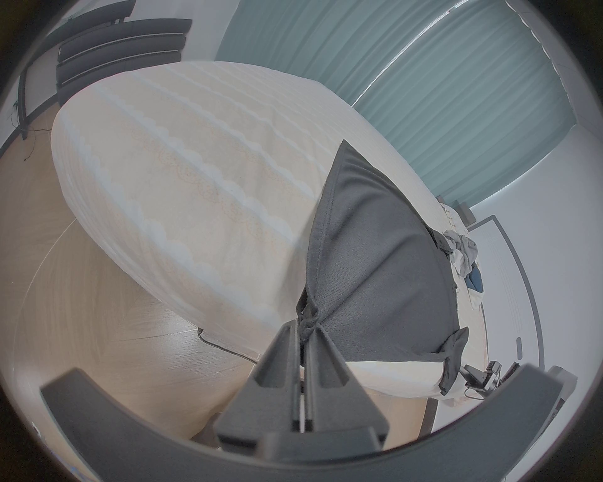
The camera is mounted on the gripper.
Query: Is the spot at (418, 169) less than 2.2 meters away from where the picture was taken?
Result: Yes
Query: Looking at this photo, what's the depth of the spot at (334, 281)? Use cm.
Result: 16.5 centimeters
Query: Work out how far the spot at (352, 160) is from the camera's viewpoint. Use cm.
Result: 33.1 centimeters
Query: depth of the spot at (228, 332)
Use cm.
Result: 15.6 centimeters
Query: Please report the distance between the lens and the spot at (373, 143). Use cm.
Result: 61.9 centimeters
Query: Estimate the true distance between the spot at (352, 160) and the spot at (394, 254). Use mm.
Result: 220 millimeters
